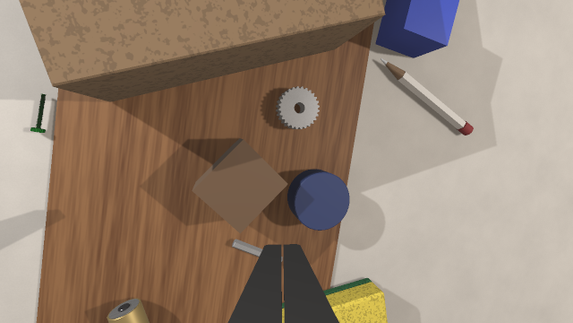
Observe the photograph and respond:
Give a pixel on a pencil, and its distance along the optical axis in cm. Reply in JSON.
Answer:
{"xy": [429, 99], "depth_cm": 23.8}

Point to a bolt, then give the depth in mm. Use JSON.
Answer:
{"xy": [39, 117], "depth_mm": 181}

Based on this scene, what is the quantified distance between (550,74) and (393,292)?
0.254 metres

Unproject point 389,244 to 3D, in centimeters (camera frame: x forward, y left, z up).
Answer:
(25.5, -9.1, -7.3)

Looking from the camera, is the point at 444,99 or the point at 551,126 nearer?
the point at 444,99

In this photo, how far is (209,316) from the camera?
0.222 m

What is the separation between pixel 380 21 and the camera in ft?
0.759

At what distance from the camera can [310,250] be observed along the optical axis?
23.6cm

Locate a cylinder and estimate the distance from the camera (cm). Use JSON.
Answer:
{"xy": [318, 199], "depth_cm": 21.0}

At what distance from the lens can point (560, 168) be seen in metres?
0.291

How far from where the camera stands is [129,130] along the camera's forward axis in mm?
196

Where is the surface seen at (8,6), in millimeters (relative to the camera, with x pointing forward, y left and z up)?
(175, 168, 93)

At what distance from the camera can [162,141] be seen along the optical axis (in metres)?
0.201

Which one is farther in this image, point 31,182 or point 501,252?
point 501,252

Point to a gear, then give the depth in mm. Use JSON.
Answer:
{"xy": [304, 105], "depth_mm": 210}

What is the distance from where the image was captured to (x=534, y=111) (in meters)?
0.276

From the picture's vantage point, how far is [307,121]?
212 mm

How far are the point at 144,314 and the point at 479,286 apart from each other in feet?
0.978

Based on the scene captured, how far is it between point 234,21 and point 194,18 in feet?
0.058

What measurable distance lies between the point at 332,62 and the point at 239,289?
0.621 ft

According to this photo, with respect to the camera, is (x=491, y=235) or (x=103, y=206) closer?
(x=103, y=206)

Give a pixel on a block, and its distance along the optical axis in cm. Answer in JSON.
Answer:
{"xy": [239, 185], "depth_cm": 18.3}
